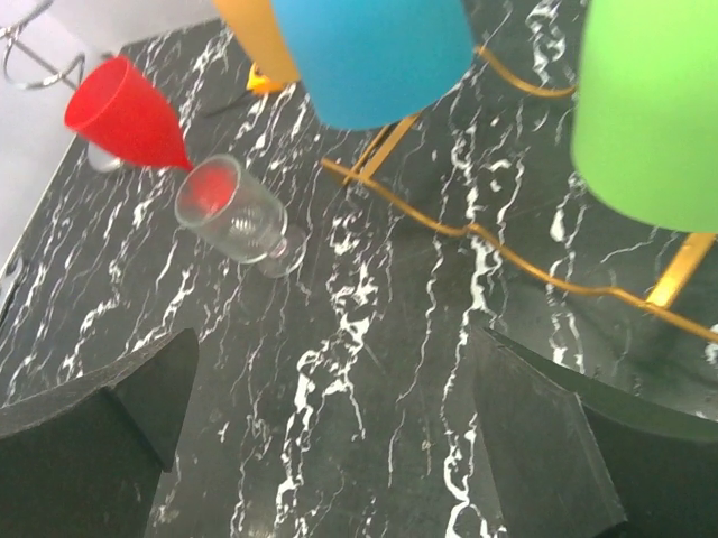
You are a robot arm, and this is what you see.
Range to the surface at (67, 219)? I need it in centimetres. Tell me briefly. 68.5 cm from the camera.
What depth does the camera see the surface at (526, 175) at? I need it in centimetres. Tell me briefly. Looks like 40.0 cm.
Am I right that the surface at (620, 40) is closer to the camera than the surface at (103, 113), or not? Yes.
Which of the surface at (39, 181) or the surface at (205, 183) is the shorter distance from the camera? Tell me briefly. Going with the surface at (205, 183).
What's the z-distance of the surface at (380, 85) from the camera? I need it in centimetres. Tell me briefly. Estimated at 21.1 cm.
